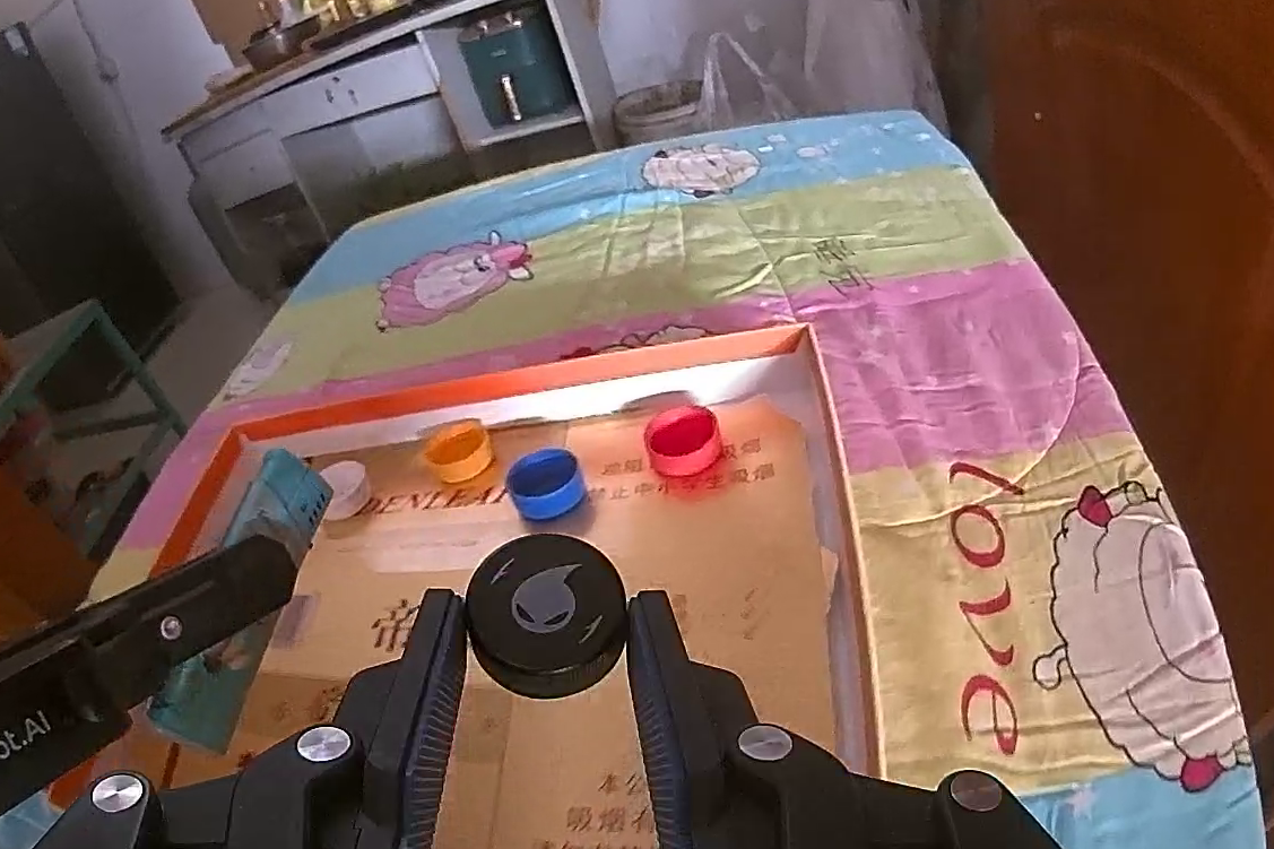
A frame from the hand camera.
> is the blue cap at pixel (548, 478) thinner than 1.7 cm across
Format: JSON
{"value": false}
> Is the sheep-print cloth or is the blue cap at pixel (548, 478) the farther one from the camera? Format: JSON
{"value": "blue cap"}
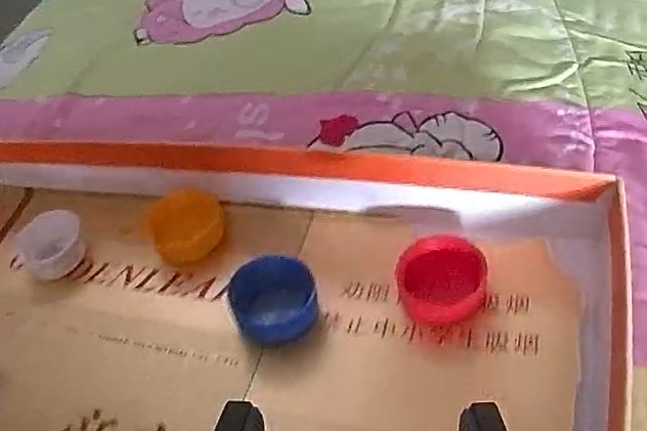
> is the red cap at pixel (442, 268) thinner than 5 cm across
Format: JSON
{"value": true}
